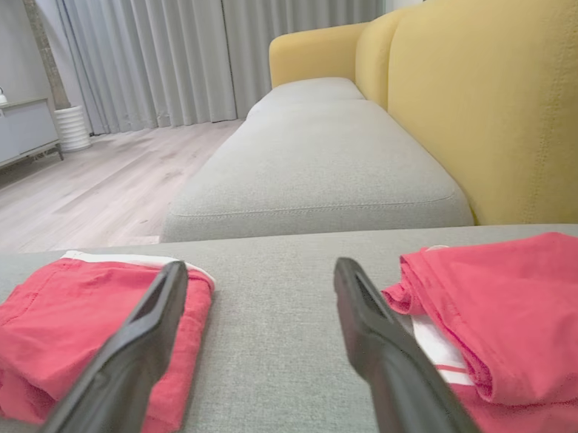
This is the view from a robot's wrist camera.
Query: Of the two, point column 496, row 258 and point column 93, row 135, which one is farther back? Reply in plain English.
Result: From the camera's viewpoint, the farther of point column 496, row 258 and point column 93, row 135 is point column 93, row 135.
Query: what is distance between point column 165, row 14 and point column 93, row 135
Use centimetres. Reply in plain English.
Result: In the real scene, point column 165, row 14 and point column 93, row 135 are separated by 150.2 cm, point to point.
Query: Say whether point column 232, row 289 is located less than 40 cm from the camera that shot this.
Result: Yes
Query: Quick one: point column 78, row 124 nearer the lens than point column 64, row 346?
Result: No
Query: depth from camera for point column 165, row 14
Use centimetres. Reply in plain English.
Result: The estimated depth of point column 165, row 14 from the camera is 348.7 cm.
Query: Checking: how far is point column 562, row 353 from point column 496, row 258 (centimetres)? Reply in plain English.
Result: Point column 562, row 353 and point column 496, row 258 sit about 9.8 cm from each other.
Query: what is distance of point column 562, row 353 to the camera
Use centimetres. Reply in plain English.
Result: The distance between the camera and point column 562, row 353 comes out to 20.3 cm.
